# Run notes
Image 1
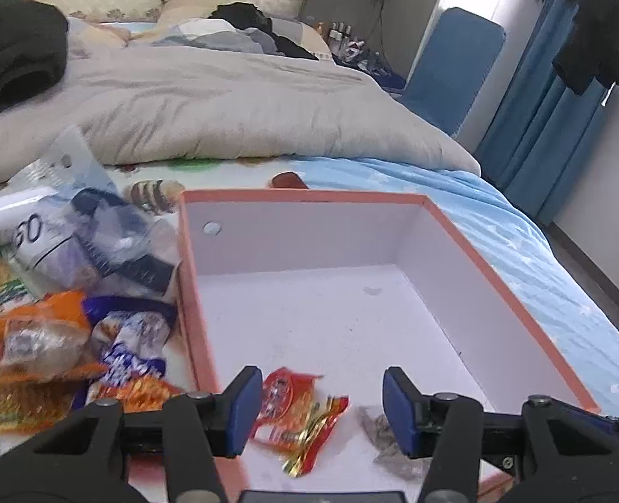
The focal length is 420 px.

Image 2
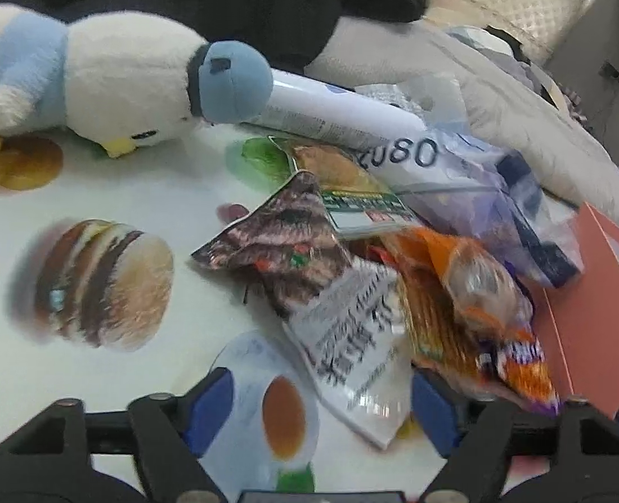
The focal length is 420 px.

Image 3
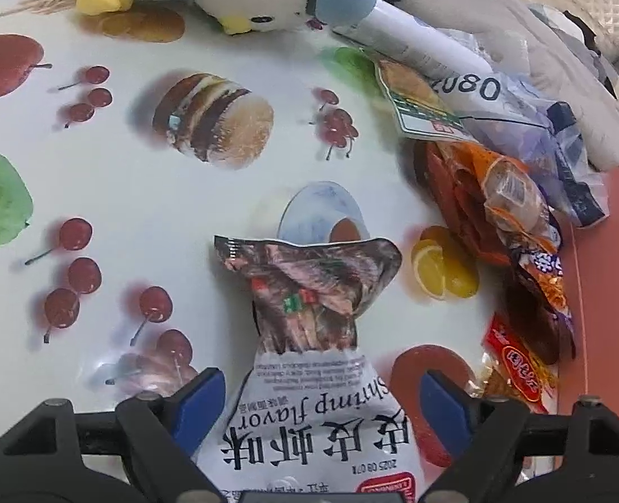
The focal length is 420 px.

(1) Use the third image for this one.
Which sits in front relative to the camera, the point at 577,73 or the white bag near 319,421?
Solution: The white bag near 319,421
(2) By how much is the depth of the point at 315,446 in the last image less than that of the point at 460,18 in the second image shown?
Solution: 122.3 cm
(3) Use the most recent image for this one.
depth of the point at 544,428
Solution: 8.0 cm
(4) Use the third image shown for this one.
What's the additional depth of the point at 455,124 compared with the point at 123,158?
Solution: 15.8 cm
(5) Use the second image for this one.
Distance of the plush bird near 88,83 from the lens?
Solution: 23.8 cm
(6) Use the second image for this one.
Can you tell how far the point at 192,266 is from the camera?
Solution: 27.1 cm
